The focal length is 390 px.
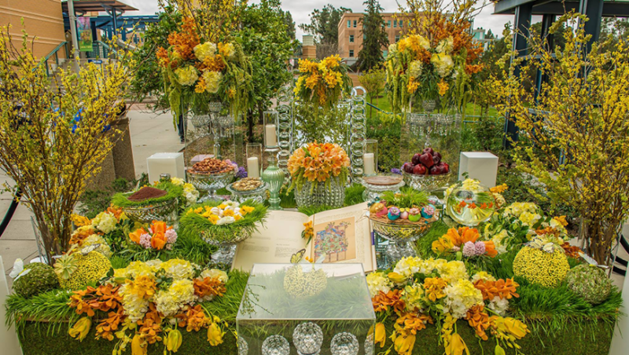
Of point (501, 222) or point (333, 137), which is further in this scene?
point (333, 137)

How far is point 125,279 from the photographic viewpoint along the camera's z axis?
1.63 metres

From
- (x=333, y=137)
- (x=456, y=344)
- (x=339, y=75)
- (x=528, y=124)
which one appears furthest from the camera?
(x=333, y=137)

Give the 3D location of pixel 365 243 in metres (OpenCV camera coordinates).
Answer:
(0.28, 0.36, 2.14)

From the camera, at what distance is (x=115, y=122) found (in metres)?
5.16

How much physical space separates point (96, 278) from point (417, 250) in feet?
5.29

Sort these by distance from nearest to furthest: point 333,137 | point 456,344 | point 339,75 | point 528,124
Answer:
point 456,344 → point 528,124 → point 339,75 → point 333,137

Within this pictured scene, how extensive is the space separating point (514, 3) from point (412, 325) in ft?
21.1

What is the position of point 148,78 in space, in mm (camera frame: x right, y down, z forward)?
(-2807, -1666, 6656)

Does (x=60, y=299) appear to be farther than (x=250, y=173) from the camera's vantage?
No

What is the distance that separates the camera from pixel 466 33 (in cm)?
346

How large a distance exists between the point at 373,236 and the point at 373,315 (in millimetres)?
912

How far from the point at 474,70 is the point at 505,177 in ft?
5.61

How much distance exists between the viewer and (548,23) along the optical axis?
6.47 meters

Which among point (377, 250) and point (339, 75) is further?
point (339, 75)

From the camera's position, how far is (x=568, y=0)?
5129 millimetres

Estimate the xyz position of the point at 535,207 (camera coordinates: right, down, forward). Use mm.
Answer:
(1242, 170, 2221)

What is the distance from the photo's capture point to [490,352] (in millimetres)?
1555

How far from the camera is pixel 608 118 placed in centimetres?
178

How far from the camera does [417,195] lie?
7.21ft

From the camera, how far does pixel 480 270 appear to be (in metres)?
1.80

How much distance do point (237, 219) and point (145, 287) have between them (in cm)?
59

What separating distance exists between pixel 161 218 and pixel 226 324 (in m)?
1.00
